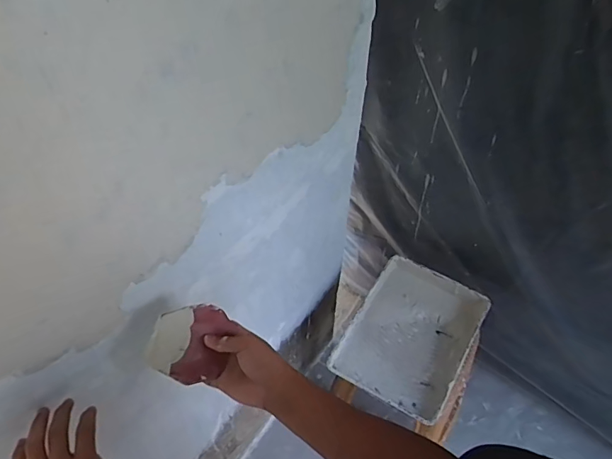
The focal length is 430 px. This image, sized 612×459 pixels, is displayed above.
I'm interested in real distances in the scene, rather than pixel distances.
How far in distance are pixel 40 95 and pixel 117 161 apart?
0.087 m

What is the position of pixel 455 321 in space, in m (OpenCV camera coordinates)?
(0.379, 0.233, 1.075)

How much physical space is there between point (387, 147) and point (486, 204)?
253 mm

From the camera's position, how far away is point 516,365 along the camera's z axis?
4.195 ft

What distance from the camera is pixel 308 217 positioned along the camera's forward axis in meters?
0.817

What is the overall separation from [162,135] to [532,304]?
99.8cm

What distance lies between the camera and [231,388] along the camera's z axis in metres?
0.537

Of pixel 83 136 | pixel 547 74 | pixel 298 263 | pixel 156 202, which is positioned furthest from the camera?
pixel 298 263

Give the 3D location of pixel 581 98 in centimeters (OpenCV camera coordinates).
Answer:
(41.4, -19.7, 62.3)

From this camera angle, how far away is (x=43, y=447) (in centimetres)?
45.4

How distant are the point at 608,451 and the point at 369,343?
0.839 metres

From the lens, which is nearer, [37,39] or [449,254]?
[37,39]

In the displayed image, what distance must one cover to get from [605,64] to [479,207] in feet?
1.337

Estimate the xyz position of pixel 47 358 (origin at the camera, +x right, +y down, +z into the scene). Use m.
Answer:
(-0.266, 0.133, 0.465)

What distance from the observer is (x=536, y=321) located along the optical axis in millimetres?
1109

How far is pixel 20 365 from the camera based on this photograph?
436mm

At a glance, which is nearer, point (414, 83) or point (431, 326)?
point (414, 83)

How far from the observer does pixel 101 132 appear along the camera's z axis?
386 millimetres

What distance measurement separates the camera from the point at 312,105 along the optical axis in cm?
66.3

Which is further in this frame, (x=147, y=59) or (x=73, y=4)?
(x=147, y=59)

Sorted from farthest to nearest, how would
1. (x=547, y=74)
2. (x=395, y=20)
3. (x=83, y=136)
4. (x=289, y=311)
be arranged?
(x=289, y=311) > (x=395, y=20) > (x=547, y=74) > (x=83, y=136)

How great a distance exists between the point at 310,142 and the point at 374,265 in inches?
29.20

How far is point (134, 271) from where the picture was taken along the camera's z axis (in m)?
0.510
